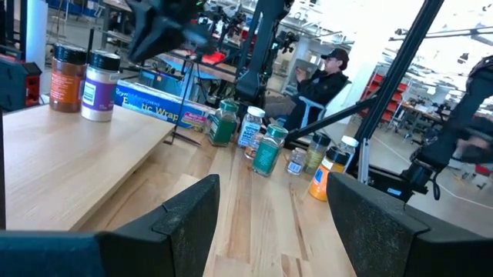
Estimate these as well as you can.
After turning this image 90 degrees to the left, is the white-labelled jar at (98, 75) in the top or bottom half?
Bottom

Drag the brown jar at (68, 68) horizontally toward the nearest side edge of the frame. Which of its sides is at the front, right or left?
Left

